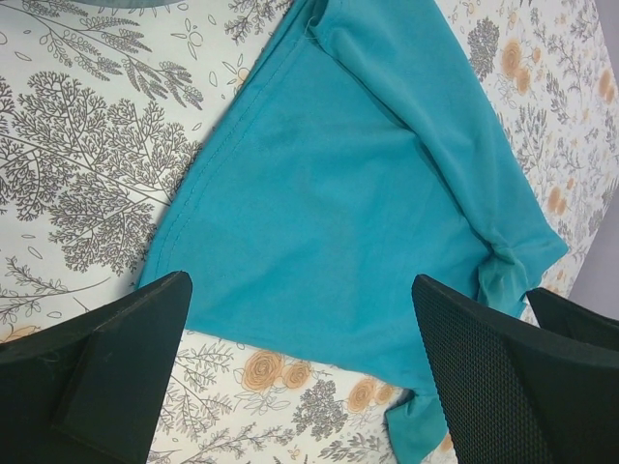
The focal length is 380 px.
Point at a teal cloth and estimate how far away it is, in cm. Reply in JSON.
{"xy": [358, 171], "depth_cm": 31.9}
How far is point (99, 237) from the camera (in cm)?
22.1
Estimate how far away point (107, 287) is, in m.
0.23
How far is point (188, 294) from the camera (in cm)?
15.1
